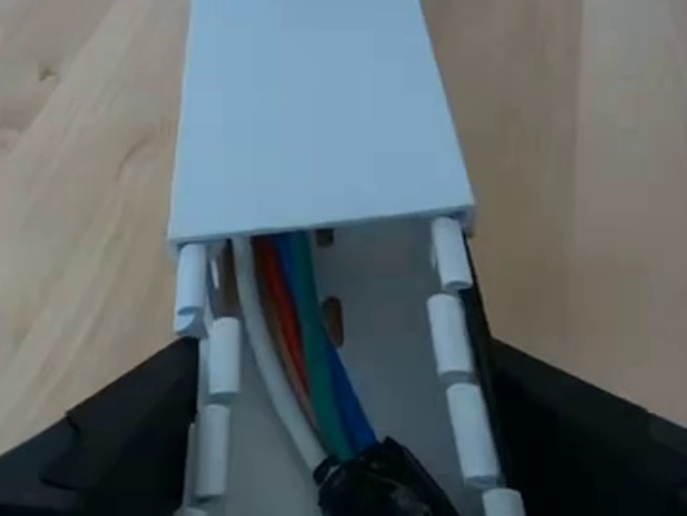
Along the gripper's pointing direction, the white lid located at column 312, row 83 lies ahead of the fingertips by 4 centimeters.
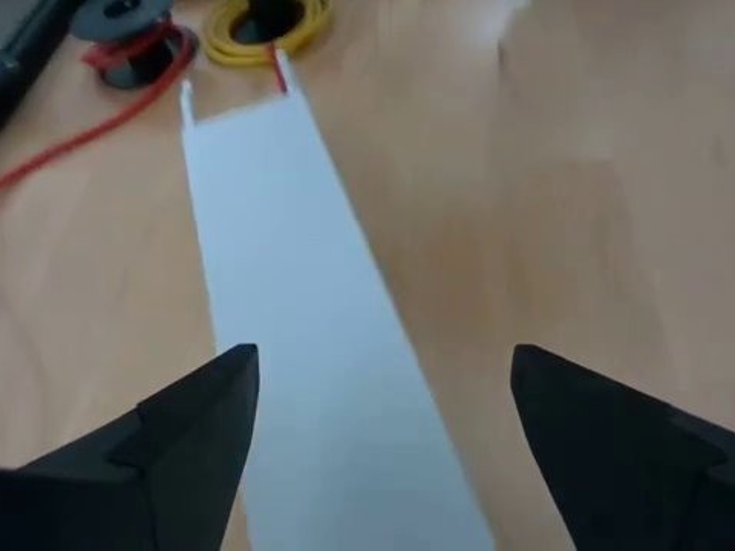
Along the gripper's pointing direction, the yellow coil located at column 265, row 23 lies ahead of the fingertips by 24 centimeters.
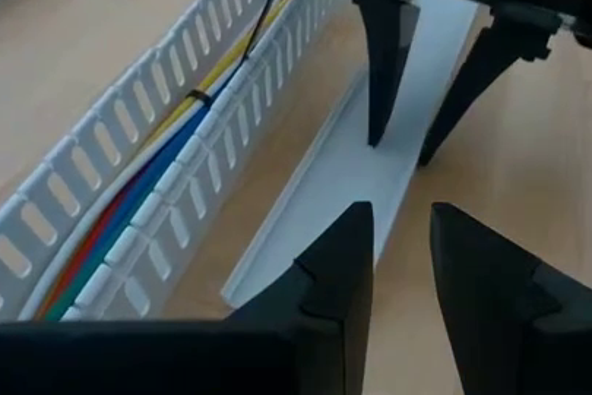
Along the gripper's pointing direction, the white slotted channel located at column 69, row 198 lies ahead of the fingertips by 7 centimeters.
